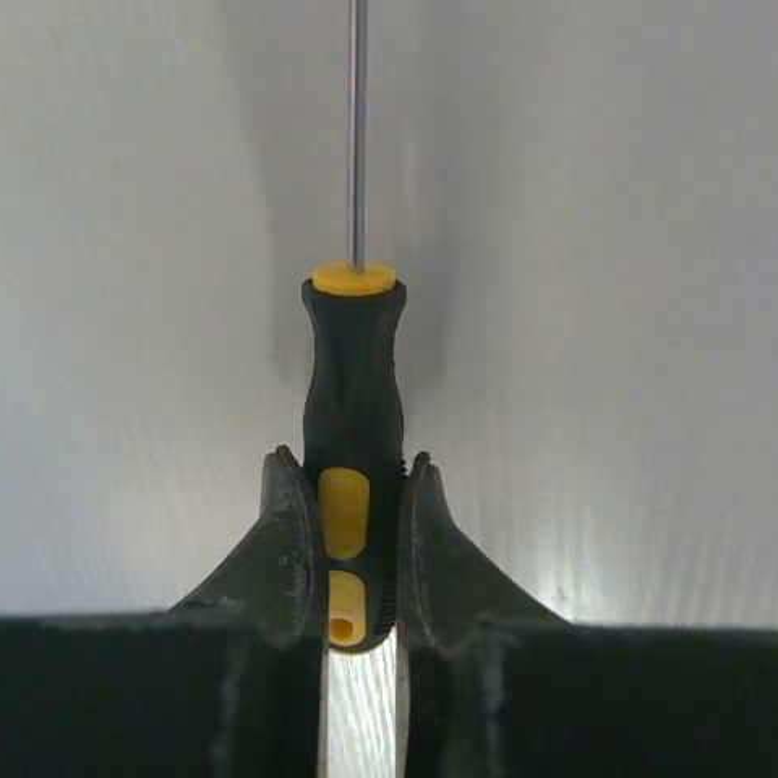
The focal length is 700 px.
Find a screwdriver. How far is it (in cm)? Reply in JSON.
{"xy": [352, 292], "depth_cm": 11.4}
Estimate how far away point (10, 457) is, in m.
0.172
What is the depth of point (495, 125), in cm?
12.6
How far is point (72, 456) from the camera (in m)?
0.170
